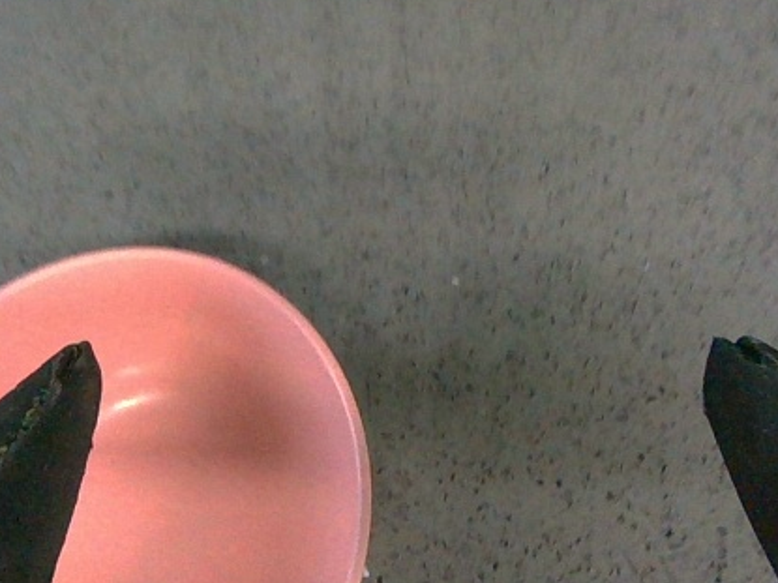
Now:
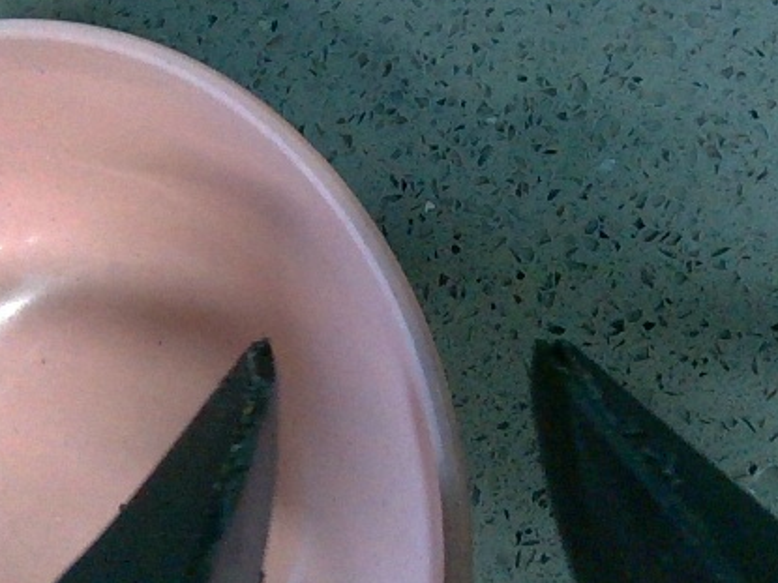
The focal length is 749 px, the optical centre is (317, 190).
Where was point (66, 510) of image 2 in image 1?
out of view
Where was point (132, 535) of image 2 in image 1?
on the gripper
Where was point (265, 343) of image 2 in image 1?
on the gripper
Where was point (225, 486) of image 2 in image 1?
on the gripper
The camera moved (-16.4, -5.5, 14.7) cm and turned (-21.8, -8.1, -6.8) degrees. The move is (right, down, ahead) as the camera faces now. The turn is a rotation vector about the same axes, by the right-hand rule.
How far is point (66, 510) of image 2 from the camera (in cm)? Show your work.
Match in image 1: out of view, so can't triangulate
Depth by eye: about 14.6 cm
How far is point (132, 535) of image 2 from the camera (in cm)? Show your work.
Match in image 1: it moves with the camera, so can't triangulate
Depth by eye: about 6.8 cm
